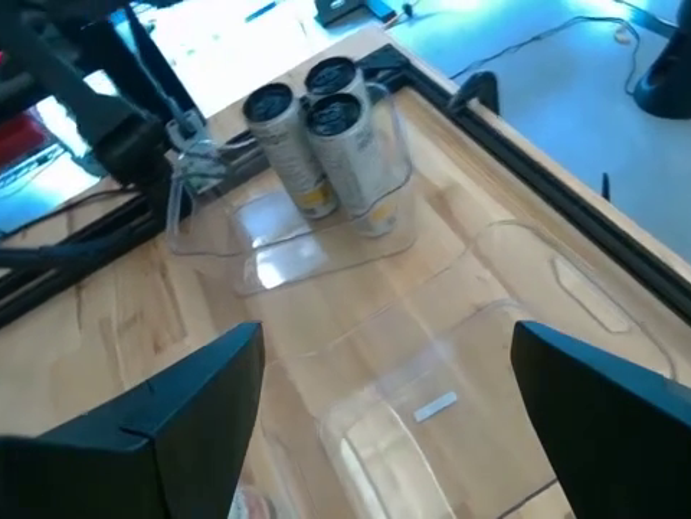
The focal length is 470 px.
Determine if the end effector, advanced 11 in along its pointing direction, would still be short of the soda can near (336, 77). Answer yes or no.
yes
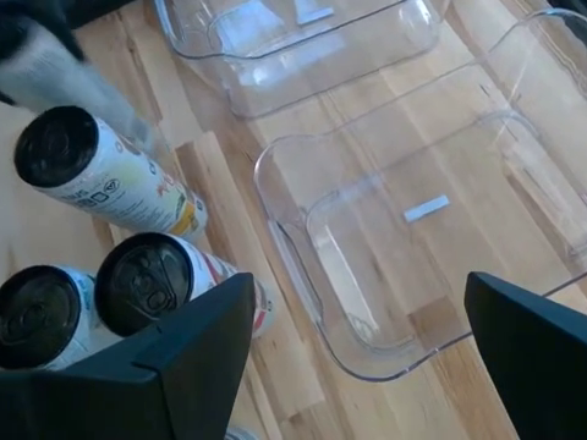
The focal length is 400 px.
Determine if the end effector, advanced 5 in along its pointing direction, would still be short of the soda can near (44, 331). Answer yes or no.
no
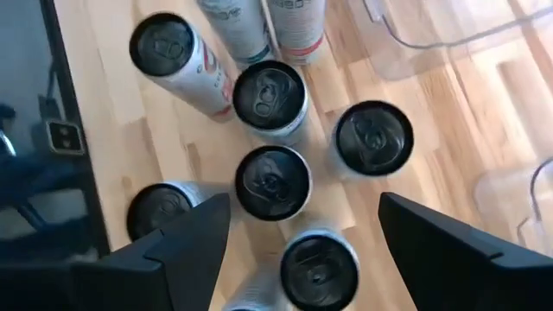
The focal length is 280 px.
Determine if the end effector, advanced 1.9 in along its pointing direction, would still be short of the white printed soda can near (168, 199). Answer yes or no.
yes
